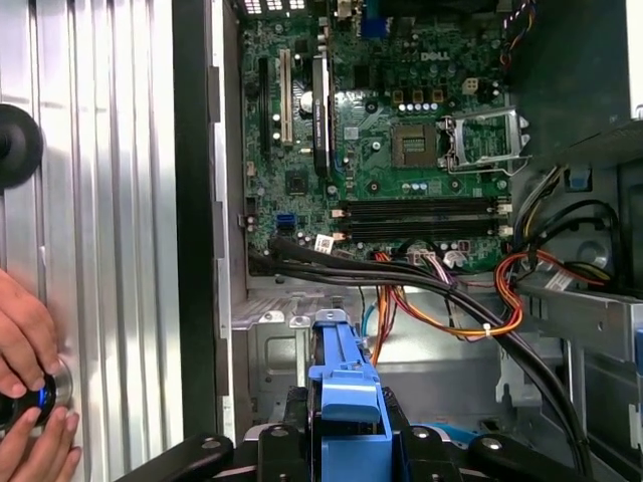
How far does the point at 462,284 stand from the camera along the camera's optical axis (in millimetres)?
364

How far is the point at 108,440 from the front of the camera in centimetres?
39.0

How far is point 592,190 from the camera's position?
0.371 metres

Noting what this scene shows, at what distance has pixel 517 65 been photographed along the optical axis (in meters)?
0.354

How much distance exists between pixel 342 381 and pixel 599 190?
0.362 metres

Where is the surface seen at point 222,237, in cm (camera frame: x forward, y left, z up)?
(22.0, 5.5, 0.4)

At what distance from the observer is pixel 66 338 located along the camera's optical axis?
15.41 inches

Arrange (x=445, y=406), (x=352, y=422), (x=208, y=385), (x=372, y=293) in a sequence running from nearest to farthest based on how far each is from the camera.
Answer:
(x=352, y=422) < (x=208, y=385) < (x=372, y=293) < (x=445, y=406)

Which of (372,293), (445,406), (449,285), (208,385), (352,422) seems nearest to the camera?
(352,422)

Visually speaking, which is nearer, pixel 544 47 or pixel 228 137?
pixel 228 137

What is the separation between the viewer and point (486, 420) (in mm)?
377

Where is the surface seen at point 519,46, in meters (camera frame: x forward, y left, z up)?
(0.349, -0.176, 0.177)

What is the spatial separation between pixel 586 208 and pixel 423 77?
0.196 meters

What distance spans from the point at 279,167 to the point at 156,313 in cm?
18.8

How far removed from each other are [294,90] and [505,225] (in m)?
0.225

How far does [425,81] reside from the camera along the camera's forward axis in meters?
0.368

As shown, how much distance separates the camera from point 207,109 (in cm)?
21.7

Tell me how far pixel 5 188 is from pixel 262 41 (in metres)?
0.295

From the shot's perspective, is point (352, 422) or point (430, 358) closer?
point (352, 422)

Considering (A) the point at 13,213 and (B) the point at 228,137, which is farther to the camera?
(A) the point at 13,213

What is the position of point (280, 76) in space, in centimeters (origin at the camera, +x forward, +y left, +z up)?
(36.2, 3.7, 15.4)

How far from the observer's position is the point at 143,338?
0.390 m

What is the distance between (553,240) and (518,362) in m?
0.151
